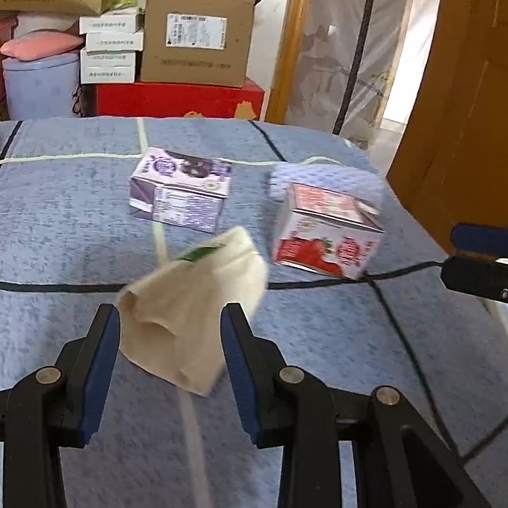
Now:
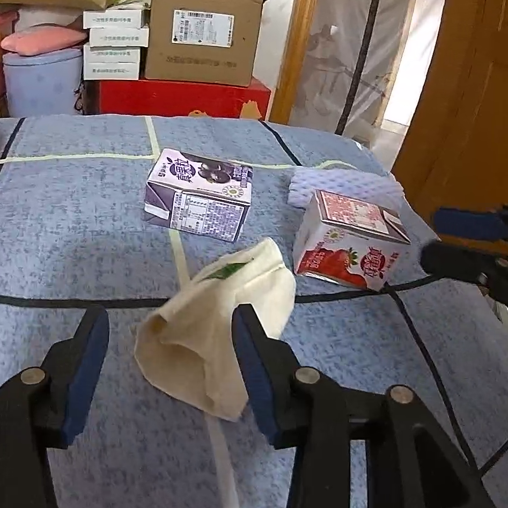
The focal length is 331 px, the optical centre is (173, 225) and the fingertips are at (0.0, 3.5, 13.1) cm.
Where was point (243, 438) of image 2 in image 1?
[214, 413]
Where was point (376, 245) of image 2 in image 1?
[350, 234]
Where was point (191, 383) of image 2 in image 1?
[163, 358]
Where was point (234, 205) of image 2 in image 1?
[211, 198]
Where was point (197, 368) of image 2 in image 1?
[169, 344]
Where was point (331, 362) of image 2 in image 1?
[305, 346]
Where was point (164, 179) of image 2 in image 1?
[147, 175]
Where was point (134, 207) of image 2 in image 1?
[121, 202]
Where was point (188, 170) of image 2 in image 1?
[170, 167]
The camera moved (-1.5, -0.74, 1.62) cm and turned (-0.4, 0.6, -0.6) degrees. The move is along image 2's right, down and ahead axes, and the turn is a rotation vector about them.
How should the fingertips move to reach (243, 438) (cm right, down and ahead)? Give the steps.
Match in image 1: (214, 413)
Lens distortion: too large to triangulate
Depth ≈ 12.8 cm
Right of the camera ≈ 3.3 cm
Down from the camera ≈ 9.9 cm
From the fingertips = (right, down, depth) - fingertips = (3.3, 9.9, 12.8) - (0.0, 3.5, 13.1) = (3.3, 6.4, -0.3) cm
Between the fingers? no
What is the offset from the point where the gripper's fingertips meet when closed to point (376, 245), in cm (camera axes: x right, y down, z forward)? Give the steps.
Match in image 1: (350, 234)
Lens distortion: too large to triangulate
Depth ≈ 18.4 cm
Right of the camera ≈ 13.1 cm
Down from the camera ≈ 1.3 cm
From the fingertips = (right, down, depth) - fingertips = (13.1, 1.3, 18.4) - (0.0, 3.5, 13.1) = (13.1, -2.2, 5.3) cm
Between the fingers? no
